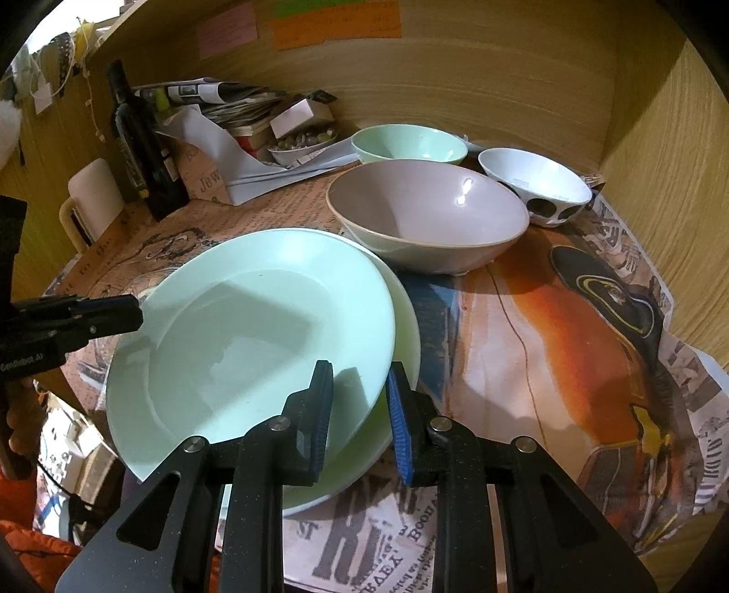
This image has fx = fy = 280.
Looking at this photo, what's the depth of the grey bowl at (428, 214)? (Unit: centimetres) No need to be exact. It's roughly 26 centimetres from the lens.
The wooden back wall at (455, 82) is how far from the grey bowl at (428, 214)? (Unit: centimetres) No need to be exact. Straight line: 22 centimetres.
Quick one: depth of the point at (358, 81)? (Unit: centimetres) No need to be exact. It's 32 centimetres away.
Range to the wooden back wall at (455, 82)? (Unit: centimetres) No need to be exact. Around 28 centimetres.
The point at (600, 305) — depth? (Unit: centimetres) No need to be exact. It's roughly 17 centimetres from the lens.
